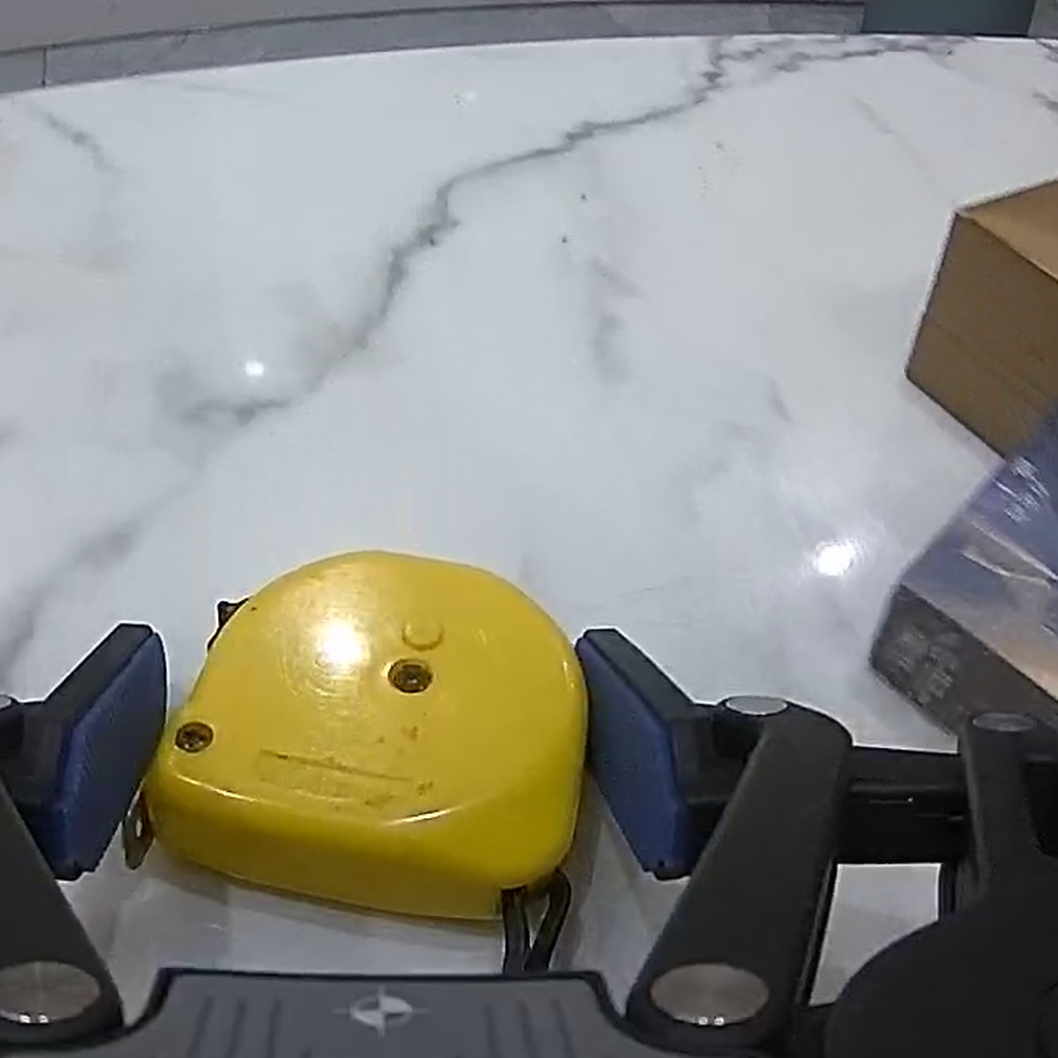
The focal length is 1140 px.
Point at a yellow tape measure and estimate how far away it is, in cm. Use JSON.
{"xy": [370, 736], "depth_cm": 13.1}
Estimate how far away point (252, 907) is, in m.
0.136
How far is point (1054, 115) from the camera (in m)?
0.357
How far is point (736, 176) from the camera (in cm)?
30.0
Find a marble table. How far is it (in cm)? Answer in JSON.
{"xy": [72, 286], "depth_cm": 25.2}
